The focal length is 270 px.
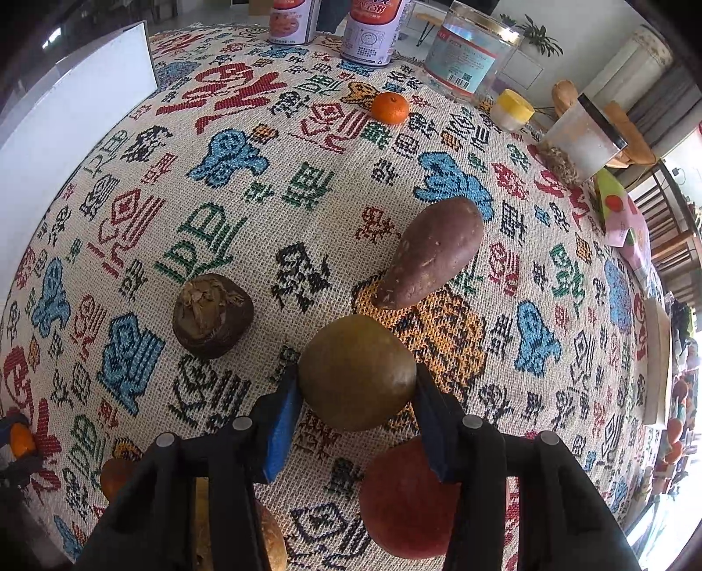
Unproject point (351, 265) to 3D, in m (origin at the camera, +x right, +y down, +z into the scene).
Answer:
(-0.002, -0.020, 0.151)

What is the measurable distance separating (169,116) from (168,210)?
0.400 ft

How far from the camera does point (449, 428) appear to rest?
7.1cm

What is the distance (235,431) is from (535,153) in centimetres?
39.6

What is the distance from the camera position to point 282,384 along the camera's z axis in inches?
3.86

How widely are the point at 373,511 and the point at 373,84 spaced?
33.8cm

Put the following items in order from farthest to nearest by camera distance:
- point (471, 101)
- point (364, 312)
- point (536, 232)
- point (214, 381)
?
point (471, 101)
point (536, 232)
point (364, 312)
point (214, 381)

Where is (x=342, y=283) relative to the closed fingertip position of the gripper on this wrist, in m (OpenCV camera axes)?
(-0.008, -0.047, 0.018)

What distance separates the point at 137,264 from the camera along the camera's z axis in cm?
12.4

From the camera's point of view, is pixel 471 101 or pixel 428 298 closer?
pixel 428 298

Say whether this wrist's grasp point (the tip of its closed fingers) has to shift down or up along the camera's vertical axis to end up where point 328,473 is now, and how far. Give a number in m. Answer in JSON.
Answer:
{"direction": "down", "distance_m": 0.050}

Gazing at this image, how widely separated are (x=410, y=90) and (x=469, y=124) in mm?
75

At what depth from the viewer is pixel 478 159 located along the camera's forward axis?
20.9 centimetres

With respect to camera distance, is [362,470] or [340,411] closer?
[340,411]

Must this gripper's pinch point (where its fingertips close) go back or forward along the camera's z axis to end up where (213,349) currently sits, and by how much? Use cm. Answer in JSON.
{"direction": "back", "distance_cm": 2.2}

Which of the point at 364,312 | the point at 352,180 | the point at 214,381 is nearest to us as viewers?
the point at 214,381

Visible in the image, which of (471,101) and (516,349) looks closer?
(516,349)

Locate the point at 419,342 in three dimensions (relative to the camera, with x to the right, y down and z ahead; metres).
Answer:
(0.036, 0.023, 0.146)

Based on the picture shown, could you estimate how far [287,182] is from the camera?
159mm

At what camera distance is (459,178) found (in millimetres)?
193

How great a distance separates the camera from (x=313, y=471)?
0.380 ft

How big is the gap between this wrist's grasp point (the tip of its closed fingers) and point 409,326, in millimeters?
41

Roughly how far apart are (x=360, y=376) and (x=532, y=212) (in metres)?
0.230

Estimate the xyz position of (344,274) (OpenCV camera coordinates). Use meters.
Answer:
(-0.006, -0.015, 0.148)

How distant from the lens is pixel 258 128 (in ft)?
0.553

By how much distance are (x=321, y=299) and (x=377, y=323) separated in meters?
0.046

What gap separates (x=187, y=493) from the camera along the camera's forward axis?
49 mm
